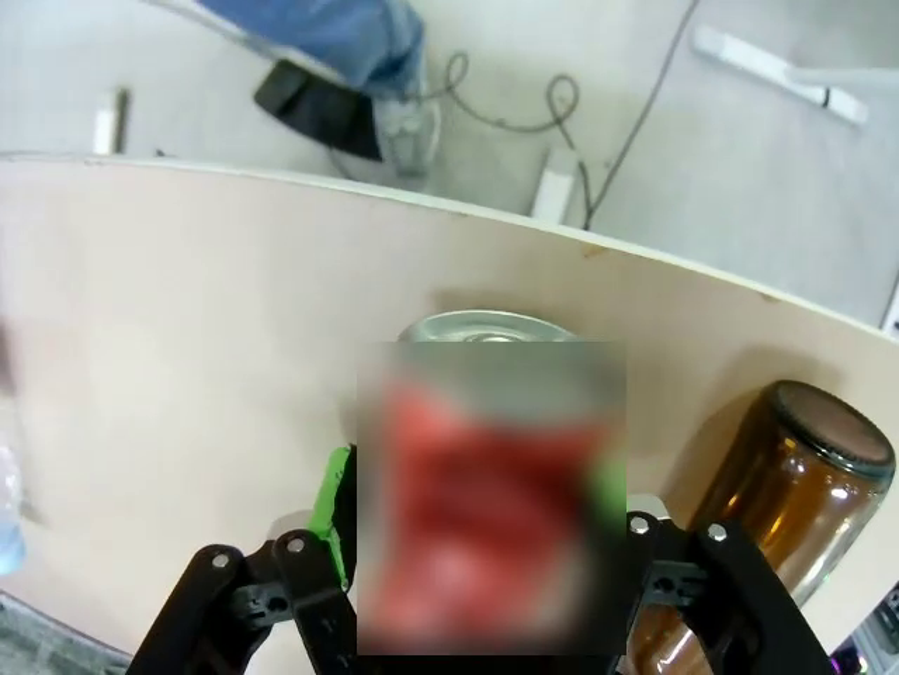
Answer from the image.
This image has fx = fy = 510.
check: width of the red can < 2 centimeters?
Nope.
